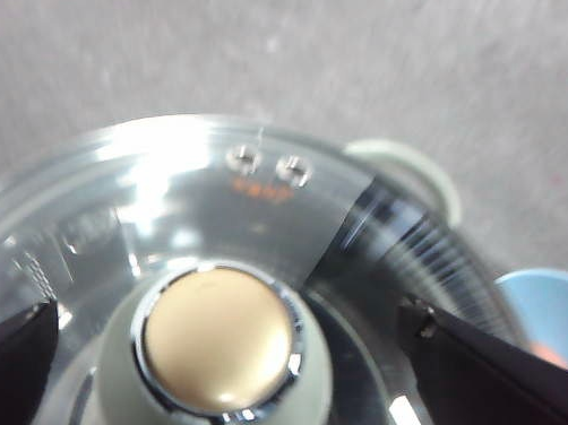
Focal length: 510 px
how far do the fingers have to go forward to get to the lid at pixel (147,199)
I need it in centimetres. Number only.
11.2
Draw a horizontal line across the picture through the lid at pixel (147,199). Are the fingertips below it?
yes
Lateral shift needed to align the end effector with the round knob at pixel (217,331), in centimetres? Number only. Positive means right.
-0.3
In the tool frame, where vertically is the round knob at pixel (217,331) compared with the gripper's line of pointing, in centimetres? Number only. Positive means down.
+0.5
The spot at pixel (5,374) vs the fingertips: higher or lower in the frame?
lower
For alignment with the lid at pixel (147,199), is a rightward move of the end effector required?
no
